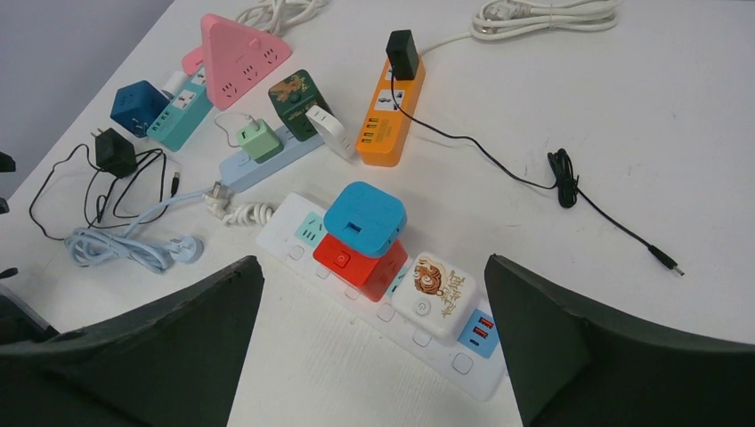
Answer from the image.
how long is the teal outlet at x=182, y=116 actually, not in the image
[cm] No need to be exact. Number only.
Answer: 11
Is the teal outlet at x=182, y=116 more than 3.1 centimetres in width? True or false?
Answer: true
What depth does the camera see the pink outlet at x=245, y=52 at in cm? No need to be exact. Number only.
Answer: 57
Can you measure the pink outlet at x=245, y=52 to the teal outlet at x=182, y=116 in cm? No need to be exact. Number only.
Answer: 14
